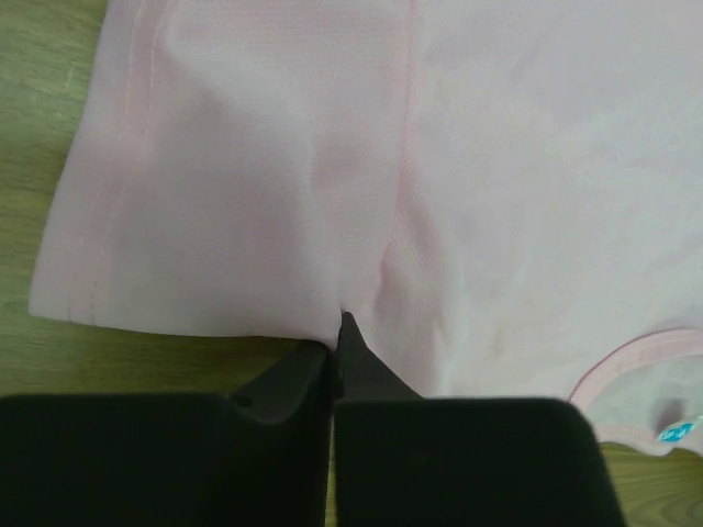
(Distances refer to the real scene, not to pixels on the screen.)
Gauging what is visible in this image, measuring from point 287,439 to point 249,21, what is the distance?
11.9 cm

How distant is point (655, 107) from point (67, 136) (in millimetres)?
228

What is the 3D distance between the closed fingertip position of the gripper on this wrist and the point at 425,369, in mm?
42

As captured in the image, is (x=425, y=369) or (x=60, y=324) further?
(x=425, y=369)

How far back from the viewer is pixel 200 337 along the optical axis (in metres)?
0.14

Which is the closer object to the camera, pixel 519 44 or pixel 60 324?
pixel 60 324

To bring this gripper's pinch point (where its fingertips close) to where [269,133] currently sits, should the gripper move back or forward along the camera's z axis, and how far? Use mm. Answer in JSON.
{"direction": "back", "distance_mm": 22}

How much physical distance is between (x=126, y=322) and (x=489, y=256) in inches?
5.14

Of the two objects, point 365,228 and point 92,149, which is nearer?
point 92,149

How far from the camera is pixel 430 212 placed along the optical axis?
0.15 metres

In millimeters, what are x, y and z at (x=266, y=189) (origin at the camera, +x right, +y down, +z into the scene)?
(-27, -24, 131)

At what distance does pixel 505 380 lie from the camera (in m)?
0.19

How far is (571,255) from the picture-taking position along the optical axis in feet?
0.62

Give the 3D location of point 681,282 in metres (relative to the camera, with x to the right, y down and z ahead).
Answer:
(0.172, 0.007, 0.224)

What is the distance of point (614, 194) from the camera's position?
0.19 m

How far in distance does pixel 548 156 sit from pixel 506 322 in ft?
0.23

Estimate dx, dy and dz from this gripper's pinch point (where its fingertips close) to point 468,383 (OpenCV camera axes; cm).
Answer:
(5.5, 3.0, 3.3)

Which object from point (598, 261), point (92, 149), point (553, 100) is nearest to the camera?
point (92, 149)

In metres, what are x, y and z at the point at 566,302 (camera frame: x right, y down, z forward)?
(0.096, 0.015, 0.194)

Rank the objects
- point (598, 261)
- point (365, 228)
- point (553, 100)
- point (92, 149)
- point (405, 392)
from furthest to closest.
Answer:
point (598, 261) > point (553, 100) > point (365, 228) > point (92, 149) > point (405, 392)

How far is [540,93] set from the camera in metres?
0.17

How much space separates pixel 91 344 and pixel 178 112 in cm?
7.3

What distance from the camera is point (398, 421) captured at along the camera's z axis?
3.3 cm

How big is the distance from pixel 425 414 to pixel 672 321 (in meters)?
0.26

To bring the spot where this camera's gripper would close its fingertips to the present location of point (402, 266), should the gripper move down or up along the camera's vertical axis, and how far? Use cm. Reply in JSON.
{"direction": "up", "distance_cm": 2.0}

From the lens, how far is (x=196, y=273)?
13.0 cm

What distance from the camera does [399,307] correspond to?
15.8 cm
